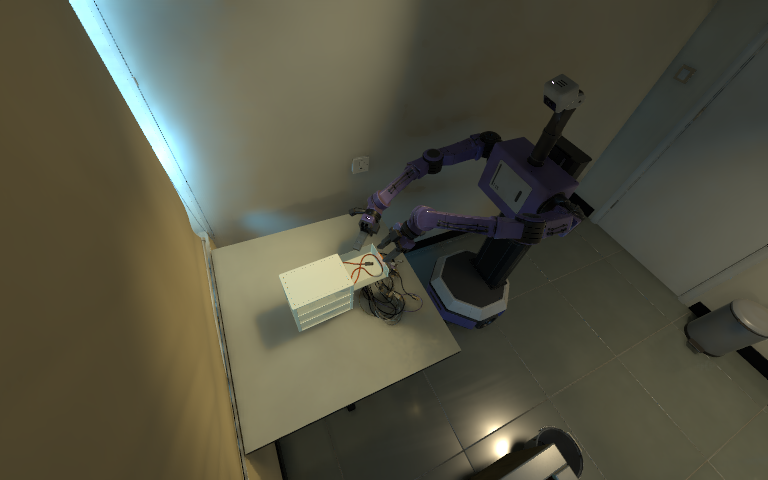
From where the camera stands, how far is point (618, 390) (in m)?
1.89

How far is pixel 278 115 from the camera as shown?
117.5 cm

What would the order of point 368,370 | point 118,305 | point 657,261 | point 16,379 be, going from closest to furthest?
1. point 16,379
2. point 118,305
3. point 368,370
4. point 657,261

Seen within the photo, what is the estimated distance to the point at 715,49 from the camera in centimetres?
183.1

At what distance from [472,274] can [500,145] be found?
93.0cm

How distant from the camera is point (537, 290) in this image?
7.495 ft

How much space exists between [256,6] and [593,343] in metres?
2.50

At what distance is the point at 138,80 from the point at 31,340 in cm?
88.8

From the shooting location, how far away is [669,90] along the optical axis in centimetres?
207.1

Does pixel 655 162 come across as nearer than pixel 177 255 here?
No

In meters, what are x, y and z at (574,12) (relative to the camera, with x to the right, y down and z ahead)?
(0.855, -1.021, 1.406)

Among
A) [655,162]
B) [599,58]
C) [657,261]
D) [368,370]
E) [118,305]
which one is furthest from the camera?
[657,261]

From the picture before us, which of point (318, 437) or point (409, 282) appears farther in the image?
point (318, 437)

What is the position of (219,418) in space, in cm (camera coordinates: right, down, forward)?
(-46.3, 50.2, 88.1)

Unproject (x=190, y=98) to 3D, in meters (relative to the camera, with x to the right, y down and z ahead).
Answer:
(-0.624, -0.456, 1.010)

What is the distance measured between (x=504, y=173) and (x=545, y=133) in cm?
22.4

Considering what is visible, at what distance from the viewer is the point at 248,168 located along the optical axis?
128.6 centimetres

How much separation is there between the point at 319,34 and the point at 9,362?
1.09 meters

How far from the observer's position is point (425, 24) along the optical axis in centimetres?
115.8

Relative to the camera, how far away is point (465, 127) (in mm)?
1655

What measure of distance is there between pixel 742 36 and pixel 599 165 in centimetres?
103.5

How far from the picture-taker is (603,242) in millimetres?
2653

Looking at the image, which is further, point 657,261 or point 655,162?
point 657,261
